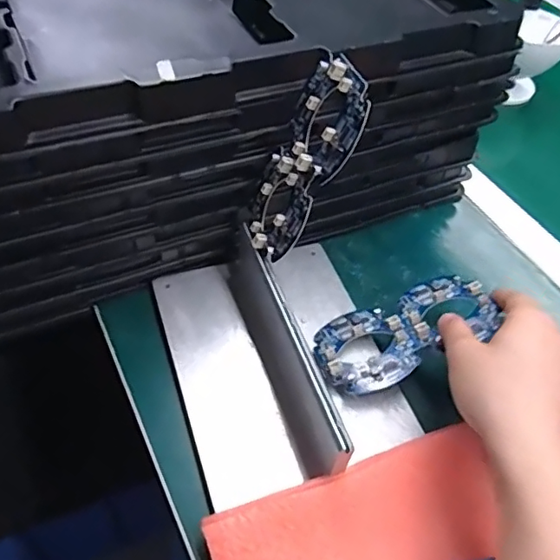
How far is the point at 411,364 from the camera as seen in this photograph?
35.8cm

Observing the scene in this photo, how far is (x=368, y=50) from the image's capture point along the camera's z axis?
13.67 inches

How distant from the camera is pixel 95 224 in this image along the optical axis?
1.157ft

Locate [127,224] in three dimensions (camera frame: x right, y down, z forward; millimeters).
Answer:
(-102, -37, 365)

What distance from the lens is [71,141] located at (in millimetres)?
299

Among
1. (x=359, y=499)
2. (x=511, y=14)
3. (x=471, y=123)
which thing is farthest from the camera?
(x=471, y=123)

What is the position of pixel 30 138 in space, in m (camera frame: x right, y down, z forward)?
(-0.133, -0.076, 0.291)

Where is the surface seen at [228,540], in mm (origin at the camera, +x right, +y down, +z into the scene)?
(-28, 140, 293)

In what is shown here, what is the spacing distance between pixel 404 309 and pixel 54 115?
0.26 metres

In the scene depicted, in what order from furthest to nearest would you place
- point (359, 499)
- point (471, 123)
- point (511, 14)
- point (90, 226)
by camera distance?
point (471, 123) → point (511, 14) → point (90, 226) → point (359, 499)

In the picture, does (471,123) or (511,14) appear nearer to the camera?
(511,14)

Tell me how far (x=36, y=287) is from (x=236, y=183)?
153mm

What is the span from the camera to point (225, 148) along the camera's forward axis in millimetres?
353

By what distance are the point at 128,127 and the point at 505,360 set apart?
24.4 centimetres

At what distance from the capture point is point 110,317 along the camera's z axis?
40.1 cm

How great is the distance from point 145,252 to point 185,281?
1.58 inches

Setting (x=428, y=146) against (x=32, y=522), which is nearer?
(x=428, y=146)

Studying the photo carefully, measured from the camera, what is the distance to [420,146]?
447 mm

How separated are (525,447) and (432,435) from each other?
0.09 m

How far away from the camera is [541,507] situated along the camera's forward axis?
237mm

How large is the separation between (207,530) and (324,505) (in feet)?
0.21

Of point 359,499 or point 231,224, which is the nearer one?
point 359,499

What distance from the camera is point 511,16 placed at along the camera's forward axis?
15.28 inches
